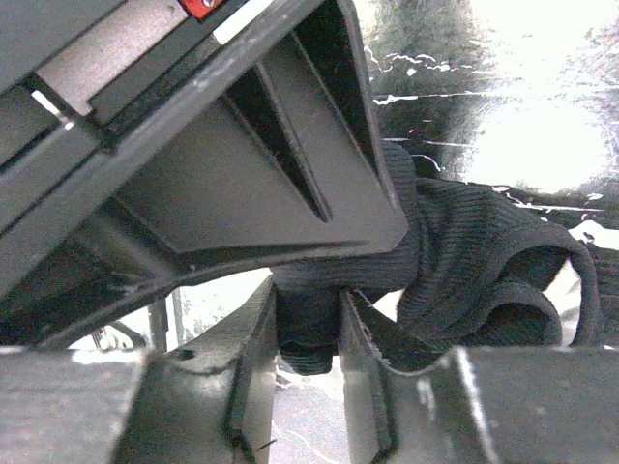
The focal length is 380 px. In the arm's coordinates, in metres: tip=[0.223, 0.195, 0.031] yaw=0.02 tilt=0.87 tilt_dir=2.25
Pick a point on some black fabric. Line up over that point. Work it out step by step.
Black fabric: pixel (476, 260)
Spot straight below the gripper: (344, 268)
Gap right in the picture ≈ 0.057 m
Gap up in the picture ≈ 0.015 m
Picture right, in the arm's axes = (cos(yaw), sin(yaw)) = (cos(0.02), sin(0.02)) = (1.000, 0.020)
Picture up, in the arm's axes = (-sin(yaw), cos(yaw)) = (-0.020, 1.000)
Move = gap right × picture right + gap up × picture up = 0.057 × (1.000, 0.020) + 0.015 × (-0.020, 1.000) = (0.057, 0.016) m
New position = tip + move = (0.223, 0.195) + (0.057, 0.016) = (0.280, 0.211) m
Distance to move = √(0.057² + 0.016²) = 0.059 m
Lined up before the move (within 0.02 m)? 0.059 ≥ 0.02, so no
